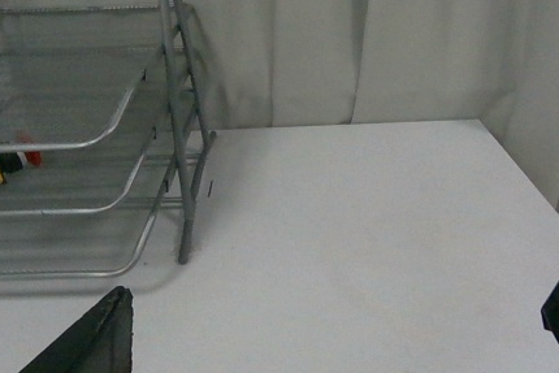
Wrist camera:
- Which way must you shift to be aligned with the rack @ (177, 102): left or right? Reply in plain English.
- The answer is left.
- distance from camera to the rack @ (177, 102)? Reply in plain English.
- It's 0.515m away.
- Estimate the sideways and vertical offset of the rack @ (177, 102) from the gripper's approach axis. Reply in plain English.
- Go 0.112m left and 0.128m down.
